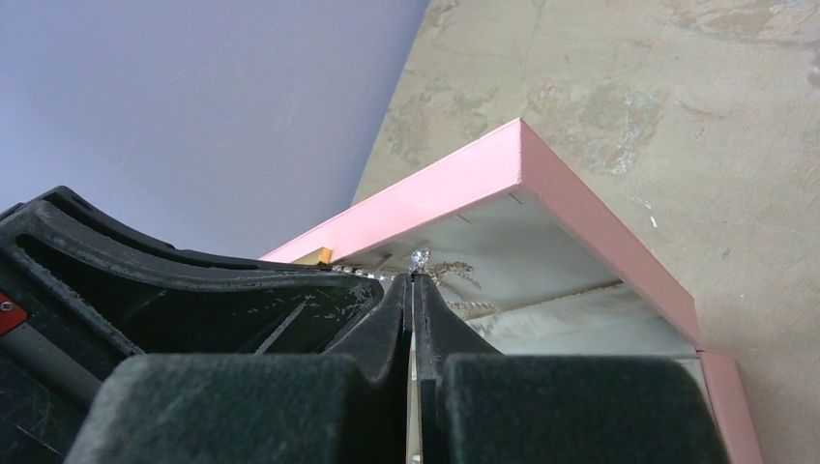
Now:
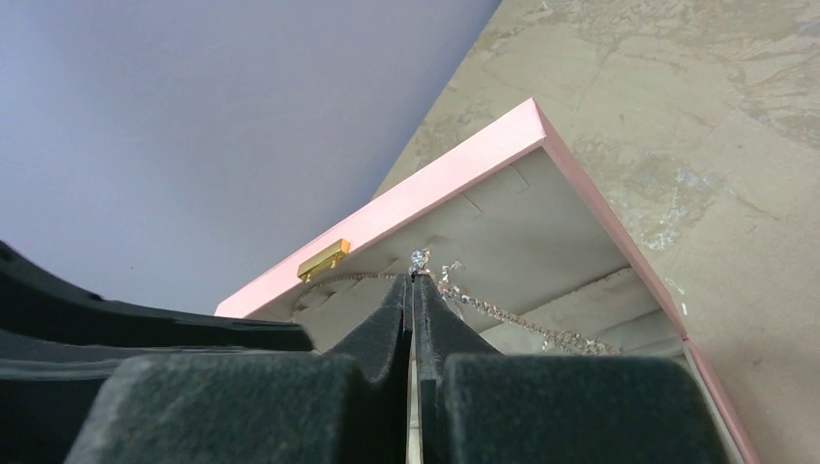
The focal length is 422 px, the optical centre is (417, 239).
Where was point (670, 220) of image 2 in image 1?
[626, 143]
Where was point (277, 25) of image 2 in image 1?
[227, 46]
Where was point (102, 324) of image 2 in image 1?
moved
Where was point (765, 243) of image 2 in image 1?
[714, 142]
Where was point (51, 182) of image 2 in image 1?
hidden
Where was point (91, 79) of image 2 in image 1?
[65, 133]
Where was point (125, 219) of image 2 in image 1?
hidden
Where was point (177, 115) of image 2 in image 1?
[153, 150]
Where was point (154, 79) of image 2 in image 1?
[124, 121]
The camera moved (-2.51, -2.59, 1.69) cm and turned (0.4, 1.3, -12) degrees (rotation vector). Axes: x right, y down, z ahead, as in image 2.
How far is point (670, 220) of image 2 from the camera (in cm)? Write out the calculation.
In image 1: (626, 143)
Lens distortion: small
With the camera's turn undone = (626, 143) rotated by (-0.4, -1.3, 12) degrees = (629, 191)
Disparity in x = 629 − 670 = -41 px
Pixels from centre = 629 − 417 = 212 px
Depth = (focal length × move right − pixels from centre × move ahead) ÷ disparity = (422 × (-2.51) − 212 × 1.69) ÷ (-41) = (-1059.22 − 358.28) ÷ (-41) = -1417.5 ÷ (-41) = 34.6 cm
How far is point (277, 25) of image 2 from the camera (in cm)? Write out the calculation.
In image 1: (227, 46)
Lens distortion: small
With the camera's turn undone = (227, 46) rotated by (-0.4, -1.3, 12) degrees = (261, 11)
Disparity in x = 261 − 277 = -16 px
Pixels from centre = 261 − 417 = -156 px
Depth = (focal length × move right − pixels from centre × move ahead) ÷ disparity = (422 × (-2.51) − (-156) × 1.69) ÷ (-16) = (-1059.22 − (-263.64)) ÷ (-16) = -795.58 ÷ (-16) = 49.7 cm
